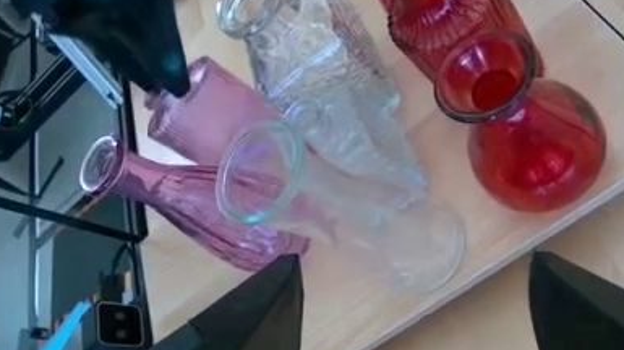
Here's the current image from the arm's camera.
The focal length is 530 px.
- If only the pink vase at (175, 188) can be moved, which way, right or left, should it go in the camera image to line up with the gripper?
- right
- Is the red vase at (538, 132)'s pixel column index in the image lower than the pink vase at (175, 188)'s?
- no
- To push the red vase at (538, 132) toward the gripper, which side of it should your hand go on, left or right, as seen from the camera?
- right
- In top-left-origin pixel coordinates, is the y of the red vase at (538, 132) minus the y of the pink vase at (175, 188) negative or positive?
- negative
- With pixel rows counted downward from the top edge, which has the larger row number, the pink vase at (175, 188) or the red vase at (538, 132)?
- the pink vase
